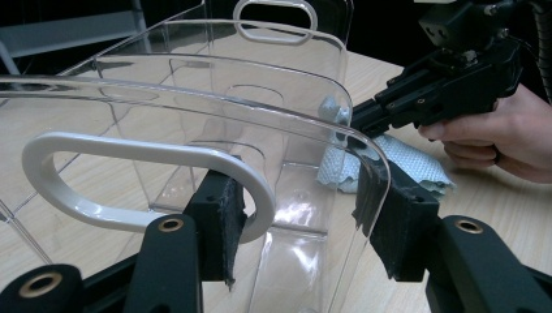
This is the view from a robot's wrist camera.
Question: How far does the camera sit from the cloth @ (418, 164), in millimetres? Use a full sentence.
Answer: The range from the camera to the cloth @ (418, 164) is 245 millimetres.

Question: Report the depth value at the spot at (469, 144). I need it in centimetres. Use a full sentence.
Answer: The distance between the lens and the spot at (469, 144) is 23.8 centimetres.

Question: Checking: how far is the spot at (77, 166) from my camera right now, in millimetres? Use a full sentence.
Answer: In this image, the depth of the spot at (77, 166) is roughly 270 millimetres.

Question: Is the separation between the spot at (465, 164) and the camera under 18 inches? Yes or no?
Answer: yes

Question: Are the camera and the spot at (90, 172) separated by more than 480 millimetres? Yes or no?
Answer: no

